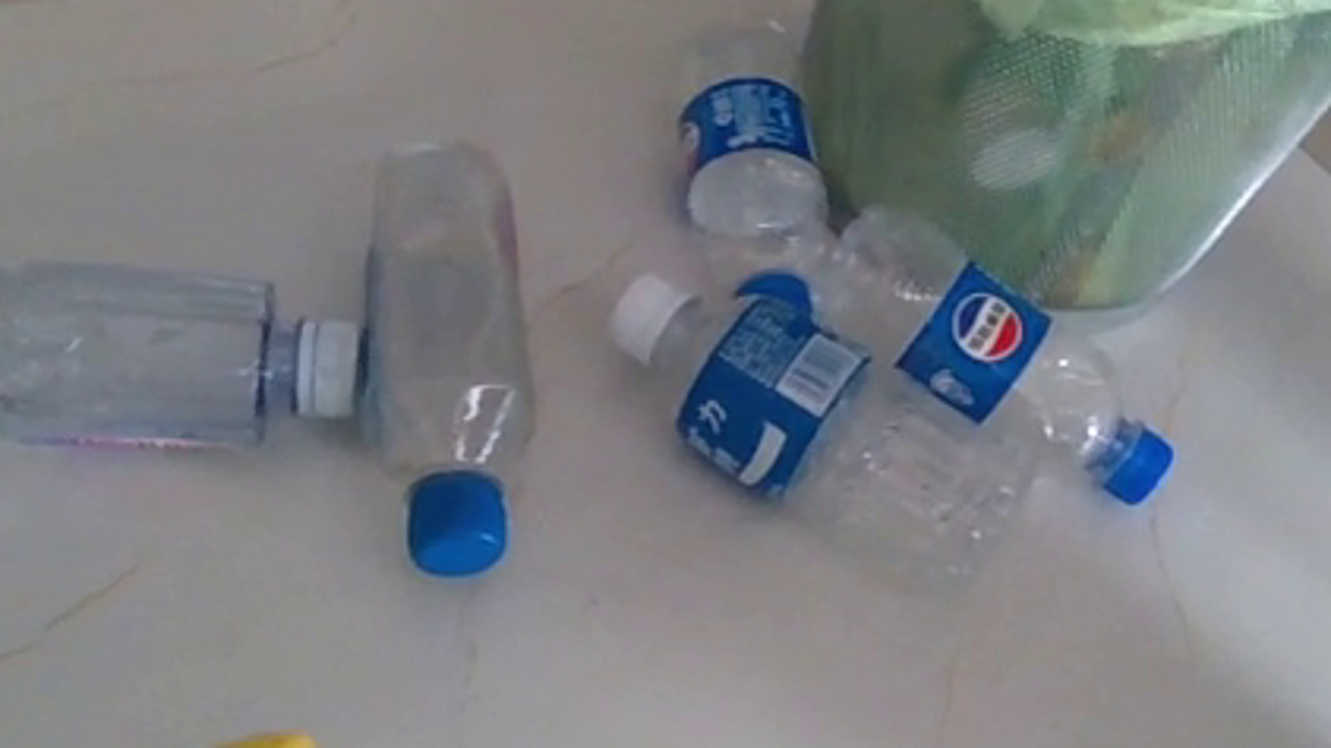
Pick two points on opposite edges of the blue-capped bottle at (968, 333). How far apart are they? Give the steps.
Physical size ≈ 15.7 cm
Endpoints: (838, 244), (1166, 469)
Size in the image = √((1166 - 838)² + (469 - 244)²) = 398 px
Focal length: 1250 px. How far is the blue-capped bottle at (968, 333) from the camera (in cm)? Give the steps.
Depth = focal length · physical size / size in the image = 1250 · 15.7 / 398 = 49.3 cm
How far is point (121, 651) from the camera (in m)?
0.366
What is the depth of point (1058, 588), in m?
0.475
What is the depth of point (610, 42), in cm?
61.0
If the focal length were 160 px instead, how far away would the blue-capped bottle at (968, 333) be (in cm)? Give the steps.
Depth = focal length · physical size / size in the image = 160 · 15.7 / 398 = 6.3 cm
